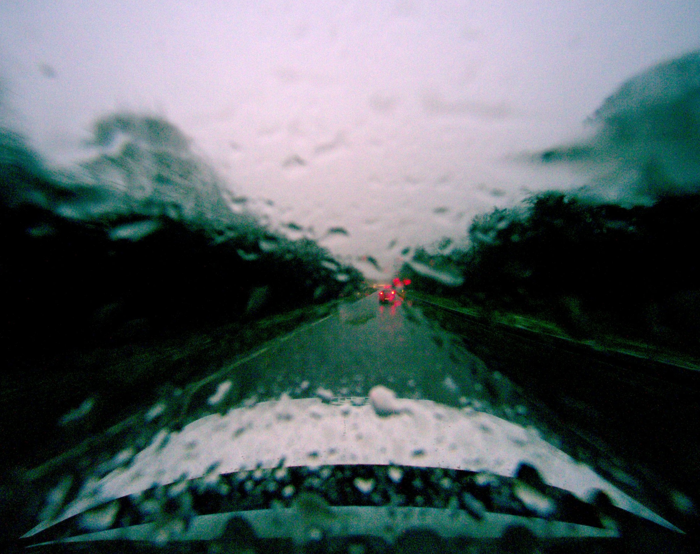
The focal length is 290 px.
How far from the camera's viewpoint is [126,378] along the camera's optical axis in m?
5.47

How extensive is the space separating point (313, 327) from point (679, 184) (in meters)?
17.2

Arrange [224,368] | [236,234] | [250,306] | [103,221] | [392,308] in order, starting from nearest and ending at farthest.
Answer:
[224,368] < [103,221] < [236,234] < [250,306] < [392,308]

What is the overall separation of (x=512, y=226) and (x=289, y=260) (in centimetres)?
2052

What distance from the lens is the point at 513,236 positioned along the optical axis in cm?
2454

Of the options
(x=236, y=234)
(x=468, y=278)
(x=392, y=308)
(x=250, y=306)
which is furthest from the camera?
(x=468, y=278)

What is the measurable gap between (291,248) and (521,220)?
73.7 feet

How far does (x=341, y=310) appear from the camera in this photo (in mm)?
21687

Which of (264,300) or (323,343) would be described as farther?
(264,300)

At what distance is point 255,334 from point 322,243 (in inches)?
1533

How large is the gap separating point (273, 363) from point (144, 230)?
12384mm

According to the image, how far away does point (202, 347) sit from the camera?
8.08m

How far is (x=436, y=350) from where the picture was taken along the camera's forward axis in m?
7.57

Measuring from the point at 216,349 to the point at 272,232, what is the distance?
24.8 m

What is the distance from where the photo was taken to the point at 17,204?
745cm

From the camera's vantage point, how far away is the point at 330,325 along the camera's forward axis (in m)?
12.7

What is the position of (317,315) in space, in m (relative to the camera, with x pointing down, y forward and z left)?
(2.41, 18.33, 2.05)

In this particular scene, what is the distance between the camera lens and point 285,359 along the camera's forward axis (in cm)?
677

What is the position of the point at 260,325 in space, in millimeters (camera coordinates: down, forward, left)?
(2231, 13510, 4173)

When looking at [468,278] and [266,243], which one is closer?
[266,243]

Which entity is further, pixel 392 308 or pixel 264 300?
pixel 392 308

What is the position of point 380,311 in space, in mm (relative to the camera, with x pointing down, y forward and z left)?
(3446, 29589, -3034)

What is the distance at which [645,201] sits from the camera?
2010 centimetres
